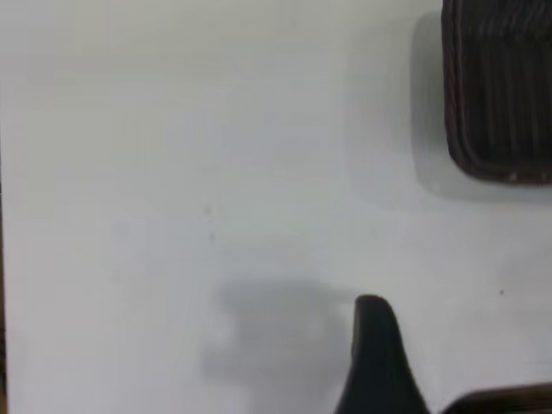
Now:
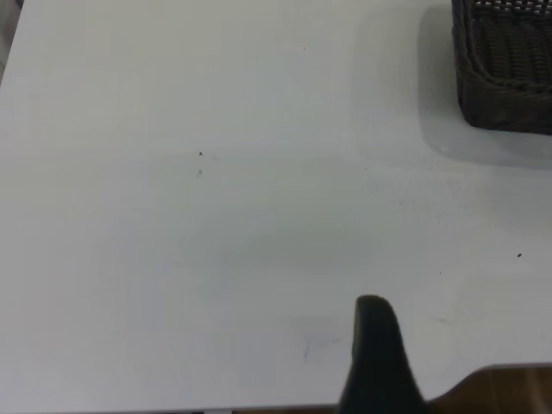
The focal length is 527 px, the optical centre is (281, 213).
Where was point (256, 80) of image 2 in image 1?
[252, 122]
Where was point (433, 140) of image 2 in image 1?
[425, 178]
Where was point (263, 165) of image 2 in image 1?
[268, 216]
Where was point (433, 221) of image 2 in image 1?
[426, 263]
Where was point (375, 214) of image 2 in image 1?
[374, 260]
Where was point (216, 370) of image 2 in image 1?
out of view
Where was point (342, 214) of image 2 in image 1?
[344, 262]
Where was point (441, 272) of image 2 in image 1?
[432, 313]
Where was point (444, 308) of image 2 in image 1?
[435, 345]
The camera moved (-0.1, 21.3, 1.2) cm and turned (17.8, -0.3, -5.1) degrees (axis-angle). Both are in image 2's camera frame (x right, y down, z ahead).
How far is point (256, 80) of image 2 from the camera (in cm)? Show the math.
Match in image 1: (252, 122)
Lens distortion: small
With the camera's turn undone = (252, 122) rotated by (-17.8, 0.3, 5.1) degrees = (256, 285)
Disparity in y = 285 - 80 = 205 px
Pixels from centre = 285 - 213 = 72 px
Depth = (focal length * move down - pixels from centre * move ahead) / disparity = (527 * 21.3 - 72 * 1.2) / 205 = (11225.1 - 86.4) / 205 = 11138.7 / 205 = 54.3 cm
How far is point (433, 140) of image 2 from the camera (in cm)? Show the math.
Match in image 1: (425, 178)
Lens distortion: small
With the camera's turn undone = (425, 178) rotated by (-17.8, 0.3, 5.1) degrees = (428, 358)
Disparity in y = 358 - 140 = 218 px
Pixels from centre = 358 - 213 = 145 px
Depth = (focal length * move down - pixels from centre * move ahead) / disparity = (527 * 21.3 - 145 * 1.2) / 218 = (11225.1 - 174) / 218 = 11051.1 / 218 = 50.7 cm
